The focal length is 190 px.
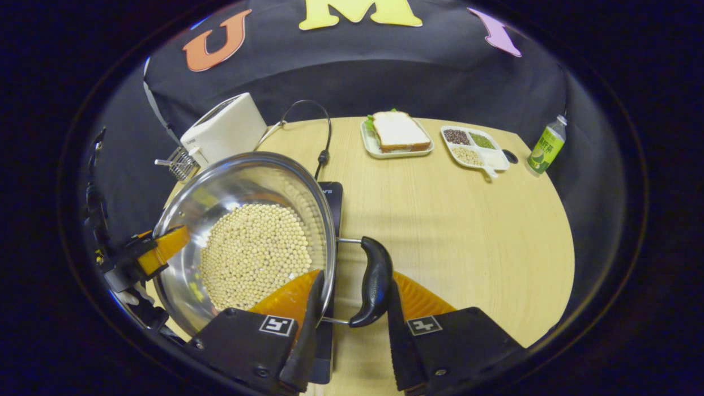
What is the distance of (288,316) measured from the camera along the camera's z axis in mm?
72

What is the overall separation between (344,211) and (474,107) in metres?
0.631

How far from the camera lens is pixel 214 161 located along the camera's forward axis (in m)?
0.313

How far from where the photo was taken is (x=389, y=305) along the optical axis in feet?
0.307

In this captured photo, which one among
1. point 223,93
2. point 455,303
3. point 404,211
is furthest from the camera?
point 223,93

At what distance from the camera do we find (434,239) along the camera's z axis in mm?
256

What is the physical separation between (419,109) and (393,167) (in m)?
0.355

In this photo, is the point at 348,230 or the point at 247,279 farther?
the point at 348,230

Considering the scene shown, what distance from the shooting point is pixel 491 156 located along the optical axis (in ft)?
1.077

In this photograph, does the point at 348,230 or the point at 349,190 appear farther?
the point at 349,190

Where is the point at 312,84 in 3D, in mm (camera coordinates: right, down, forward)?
(-124, -409, 464)

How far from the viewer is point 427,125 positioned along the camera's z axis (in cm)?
43.5

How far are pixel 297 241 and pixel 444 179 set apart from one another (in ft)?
0.957

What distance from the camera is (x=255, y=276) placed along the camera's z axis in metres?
0.176

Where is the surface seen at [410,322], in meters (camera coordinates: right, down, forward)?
(0.028, 0.067, 0.064)

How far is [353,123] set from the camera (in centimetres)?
46.1

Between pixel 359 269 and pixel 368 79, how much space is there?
569mm

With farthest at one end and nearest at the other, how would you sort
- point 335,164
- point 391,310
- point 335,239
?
1. point 335,164
2. point 335,239
3. point 391,310

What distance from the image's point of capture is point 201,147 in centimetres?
27.2

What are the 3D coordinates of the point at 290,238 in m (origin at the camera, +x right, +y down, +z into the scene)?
(-0.073, 0.054, 0.202)

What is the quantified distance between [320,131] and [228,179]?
1.003 feet

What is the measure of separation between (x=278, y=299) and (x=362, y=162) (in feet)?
1.067

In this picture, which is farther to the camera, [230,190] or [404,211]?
[404,211]
